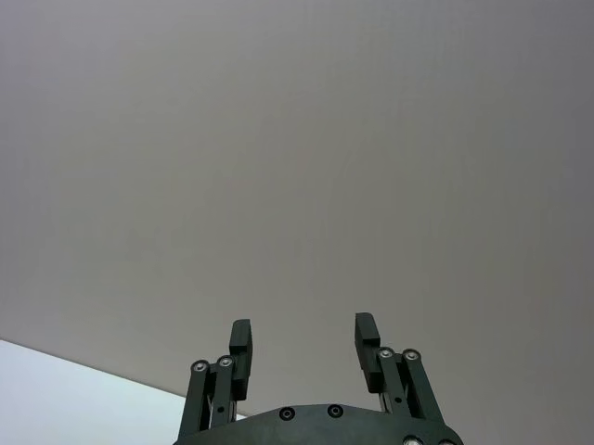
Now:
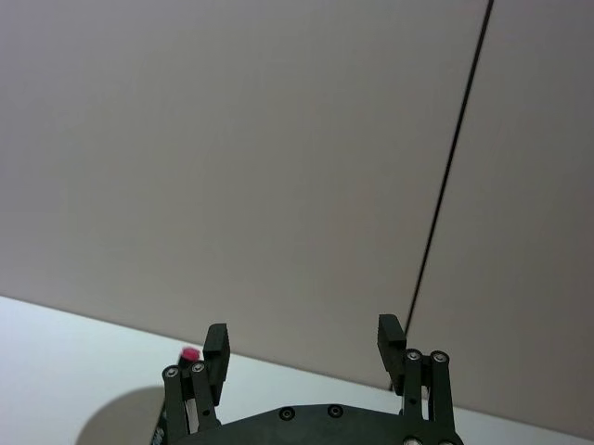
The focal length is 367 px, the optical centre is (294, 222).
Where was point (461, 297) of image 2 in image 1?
out of view
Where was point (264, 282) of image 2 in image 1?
hidden
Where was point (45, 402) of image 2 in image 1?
out of view
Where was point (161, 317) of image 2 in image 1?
hidden
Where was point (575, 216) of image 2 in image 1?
out of view
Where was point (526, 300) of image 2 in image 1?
out of view
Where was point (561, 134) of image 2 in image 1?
out of view
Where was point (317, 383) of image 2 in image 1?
out of view
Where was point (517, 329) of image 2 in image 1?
out of view
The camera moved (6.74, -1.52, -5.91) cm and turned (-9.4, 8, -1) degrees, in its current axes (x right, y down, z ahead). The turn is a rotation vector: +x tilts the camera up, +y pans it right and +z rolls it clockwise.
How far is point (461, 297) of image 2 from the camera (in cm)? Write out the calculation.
Same point in image 1: out of view, so can't triangulate
Estimated depth ≈ 48.3 cm
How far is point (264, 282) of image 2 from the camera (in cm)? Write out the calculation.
Same point in image 1: hidden, so can't triangulate
Estimated depth ≈ 53.0 cm
